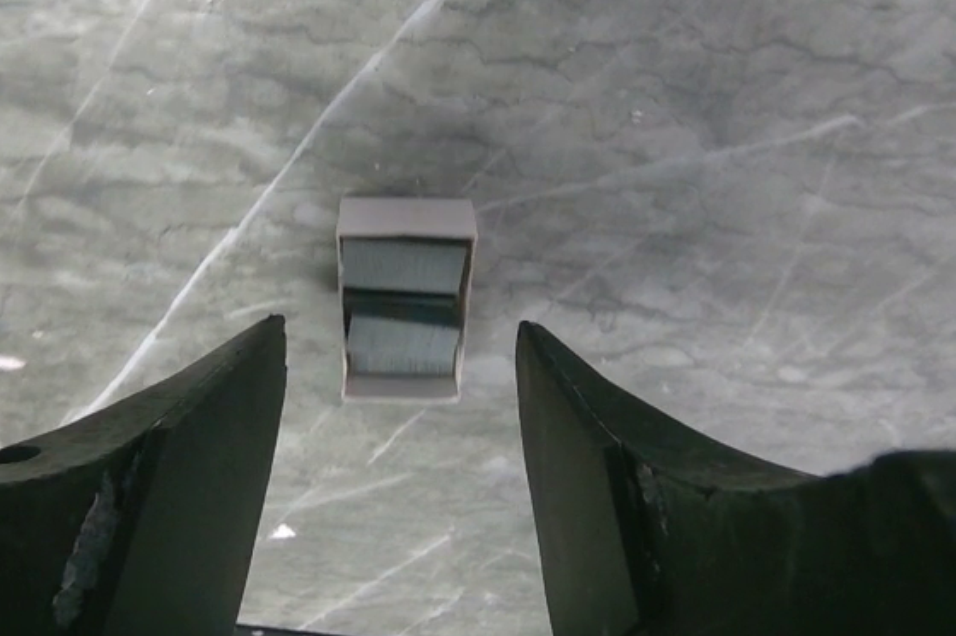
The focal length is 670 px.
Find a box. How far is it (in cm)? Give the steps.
Pixel: (403, 248)
Edge pixels: (340, 298), (468, 301)
Size in the image = sqrt((468 - 340)**2 + (301 - 298)**2) = 128 px
True size ~ 3.0 cm
Distance = focal length * true size / size in the image = 670 * 3.0 / 128 = 15.7 cm
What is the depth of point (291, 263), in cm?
16.1
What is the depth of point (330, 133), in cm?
14.1
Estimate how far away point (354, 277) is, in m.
0.15
